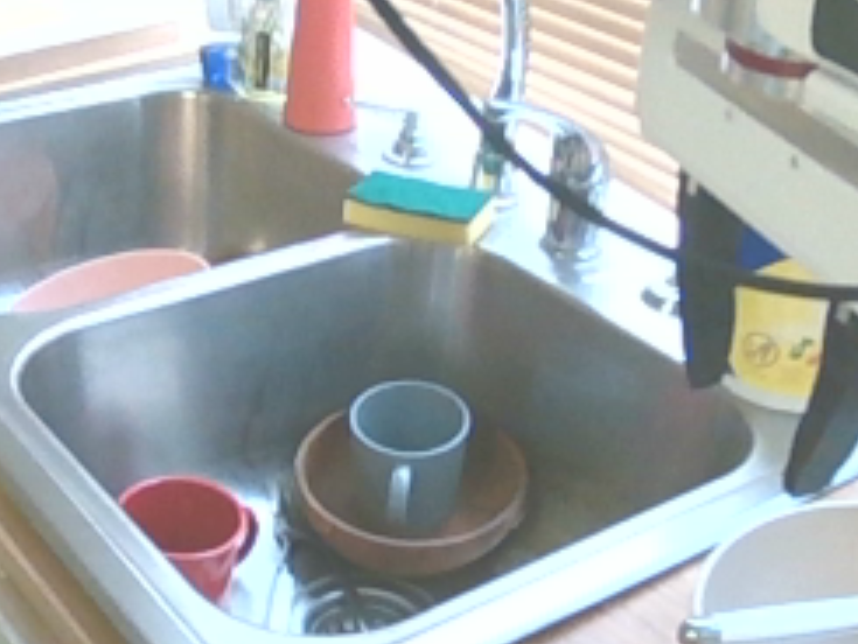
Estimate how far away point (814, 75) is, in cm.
43.0
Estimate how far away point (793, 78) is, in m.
0.449
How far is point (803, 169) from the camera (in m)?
0.464
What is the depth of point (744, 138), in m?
0.497
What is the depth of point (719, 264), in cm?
55.9
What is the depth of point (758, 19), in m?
0.434
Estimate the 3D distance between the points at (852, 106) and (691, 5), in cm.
12.1
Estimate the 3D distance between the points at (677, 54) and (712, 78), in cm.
2.8
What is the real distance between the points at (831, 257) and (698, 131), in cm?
9.6
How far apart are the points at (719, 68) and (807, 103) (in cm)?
5.9
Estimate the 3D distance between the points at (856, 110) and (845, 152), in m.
0.031
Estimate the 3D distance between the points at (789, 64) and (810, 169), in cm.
3.5
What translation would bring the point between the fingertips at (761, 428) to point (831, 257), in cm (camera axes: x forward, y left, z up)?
-10.4, 1.2, 5.2
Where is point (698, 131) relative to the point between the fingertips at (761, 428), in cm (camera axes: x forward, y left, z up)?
-3.4, 3.6, 11.2
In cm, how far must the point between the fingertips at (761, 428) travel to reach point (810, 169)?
13.1
